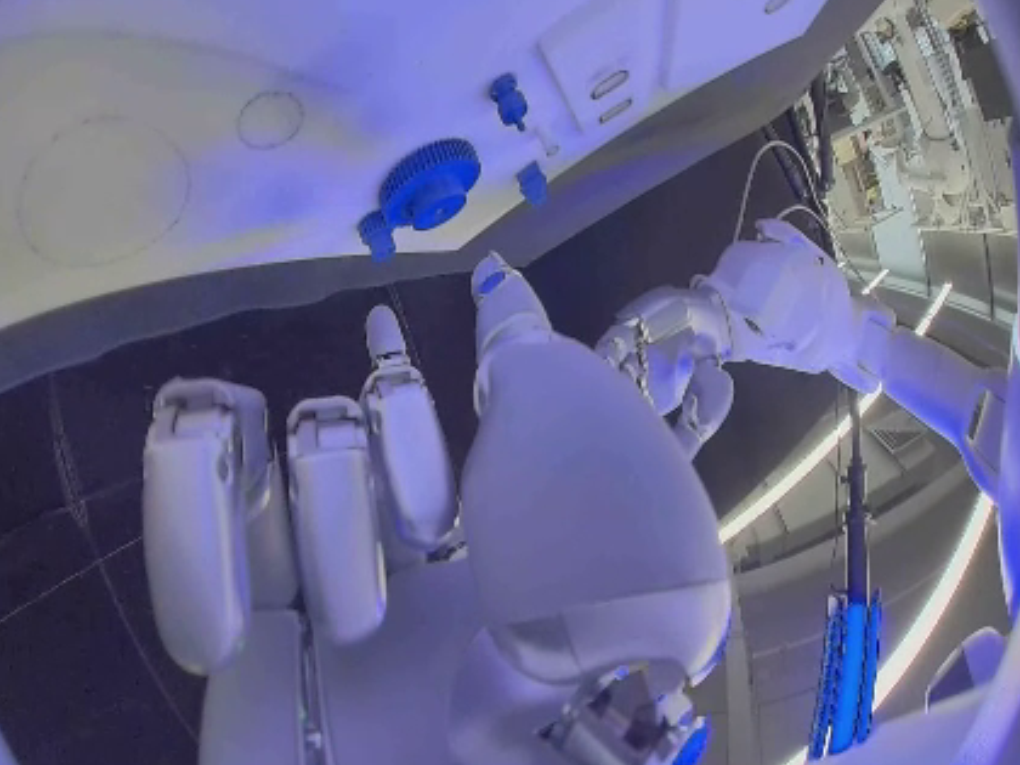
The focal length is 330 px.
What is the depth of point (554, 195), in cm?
34.8
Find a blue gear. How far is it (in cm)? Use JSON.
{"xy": [426, 188], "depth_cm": 16.1}
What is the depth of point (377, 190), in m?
0.167
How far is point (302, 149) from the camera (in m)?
0.107
